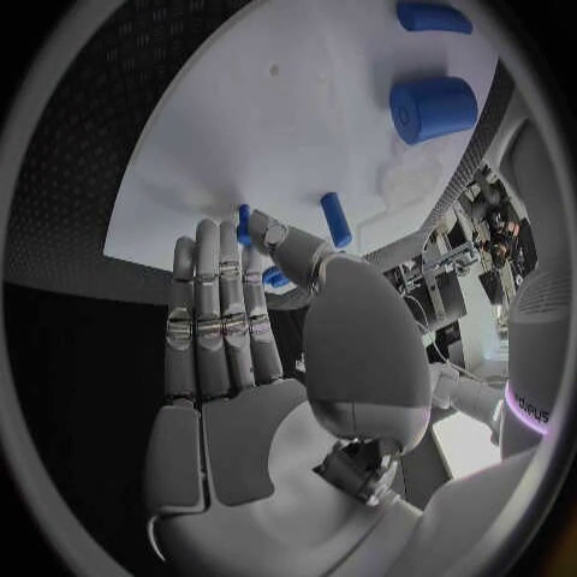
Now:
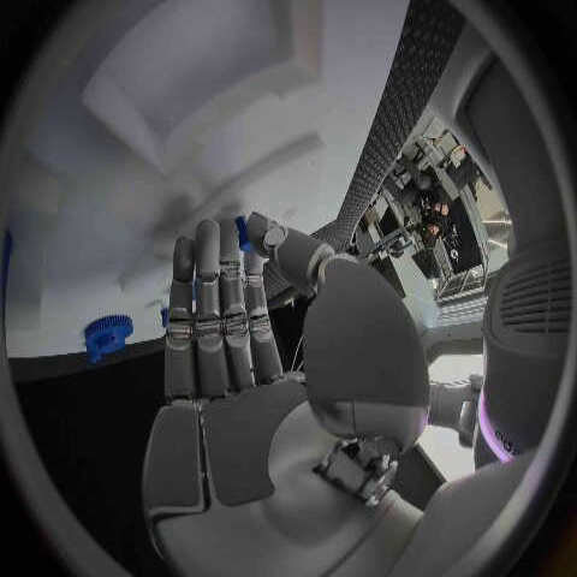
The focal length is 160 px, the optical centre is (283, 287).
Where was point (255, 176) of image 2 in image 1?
[397, 209]
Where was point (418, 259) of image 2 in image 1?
[485, 280]
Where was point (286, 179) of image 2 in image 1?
[406, 211]
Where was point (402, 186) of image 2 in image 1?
[472, 198]
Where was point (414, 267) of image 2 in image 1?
[480, 288]
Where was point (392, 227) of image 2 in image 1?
[460, 241]
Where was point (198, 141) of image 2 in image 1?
[389, 196]
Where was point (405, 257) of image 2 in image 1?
[472, 276]
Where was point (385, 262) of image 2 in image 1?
[451, 277]
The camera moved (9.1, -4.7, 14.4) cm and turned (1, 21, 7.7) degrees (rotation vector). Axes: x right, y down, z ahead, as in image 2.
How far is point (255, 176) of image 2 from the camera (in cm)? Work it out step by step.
Same point in image 1: (397, 209)
Lens distortion: too large to triangulate
Depth by eye ≈ 9.0 cm
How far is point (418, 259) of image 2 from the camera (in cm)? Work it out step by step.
Same point in image 1: (485, 280)
Lens distortion: too large to triangulate
Depth by eye ≈ 227.4 cm
